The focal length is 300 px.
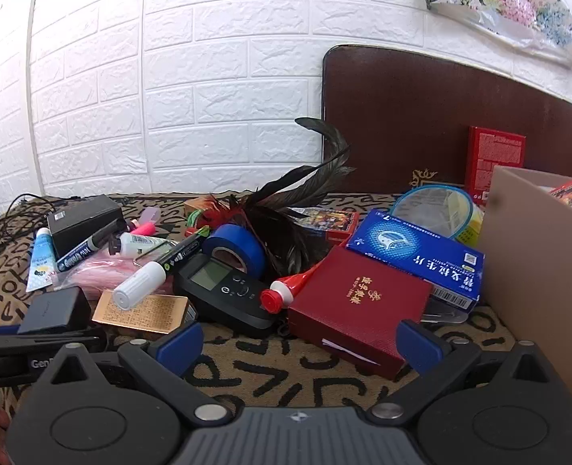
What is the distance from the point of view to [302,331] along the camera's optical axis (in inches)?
6.77

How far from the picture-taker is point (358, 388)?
0.479 ft

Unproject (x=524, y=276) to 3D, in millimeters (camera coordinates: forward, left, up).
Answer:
(158, -168, -28)

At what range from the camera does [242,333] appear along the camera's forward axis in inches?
7.20

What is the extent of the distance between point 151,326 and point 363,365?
5.30 inches

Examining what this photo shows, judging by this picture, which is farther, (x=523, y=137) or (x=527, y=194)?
(x=523, y=137)

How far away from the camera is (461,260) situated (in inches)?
7.27

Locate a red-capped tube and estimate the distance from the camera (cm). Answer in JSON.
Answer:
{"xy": [293, 287], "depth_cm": 18.5}

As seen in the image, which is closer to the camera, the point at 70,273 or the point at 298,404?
the point at 298,404

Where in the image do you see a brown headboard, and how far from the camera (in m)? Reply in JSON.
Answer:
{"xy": [437, 113], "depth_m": 0.384}

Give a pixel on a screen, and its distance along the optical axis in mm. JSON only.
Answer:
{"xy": [210, 273], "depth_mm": 208}

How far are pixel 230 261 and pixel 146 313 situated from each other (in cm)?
7.5

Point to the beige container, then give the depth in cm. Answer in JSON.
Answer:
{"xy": [554, 269], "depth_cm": 12.8}

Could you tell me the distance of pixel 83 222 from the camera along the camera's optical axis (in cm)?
27.4

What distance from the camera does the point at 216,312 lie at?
0.613 ft

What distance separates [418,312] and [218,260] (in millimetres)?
146

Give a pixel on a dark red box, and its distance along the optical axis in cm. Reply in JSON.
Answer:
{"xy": [357, 305], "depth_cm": 16.2}

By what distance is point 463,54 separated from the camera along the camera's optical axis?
1.144 ft

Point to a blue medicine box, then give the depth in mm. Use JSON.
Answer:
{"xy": [417, 253], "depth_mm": 190}

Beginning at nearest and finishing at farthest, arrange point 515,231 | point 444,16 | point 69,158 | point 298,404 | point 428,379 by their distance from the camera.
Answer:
1. point 428,379
2. point 298,404
3. point 515,231
4. point 444,16
5. point 69,158

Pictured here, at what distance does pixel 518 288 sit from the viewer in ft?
0.536

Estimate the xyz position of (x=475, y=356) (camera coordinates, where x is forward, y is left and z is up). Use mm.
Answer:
(68, -55, -35)

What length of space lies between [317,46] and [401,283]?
363mm
